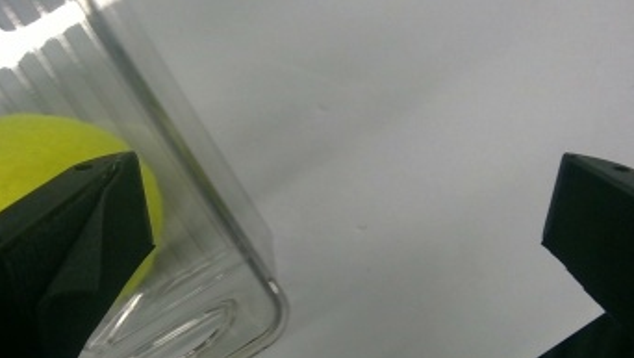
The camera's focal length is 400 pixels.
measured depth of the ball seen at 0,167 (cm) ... 11
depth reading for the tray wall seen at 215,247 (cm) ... 17
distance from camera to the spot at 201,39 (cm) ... 16
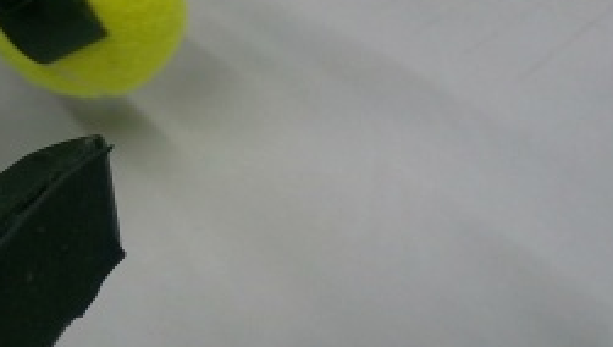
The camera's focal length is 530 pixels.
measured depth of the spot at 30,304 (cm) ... 7
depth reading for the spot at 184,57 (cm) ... 26
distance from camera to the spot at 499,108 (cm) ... 22
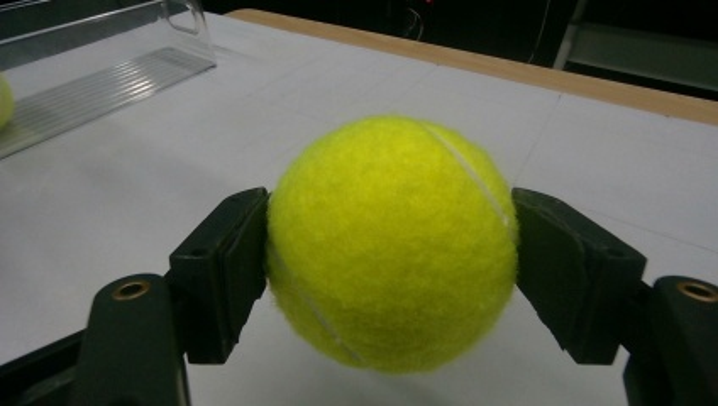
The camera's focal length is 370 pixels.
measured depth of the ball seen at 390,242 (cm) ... 6
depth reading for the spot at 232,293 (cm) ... 7
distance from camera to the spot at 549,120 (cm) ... 29
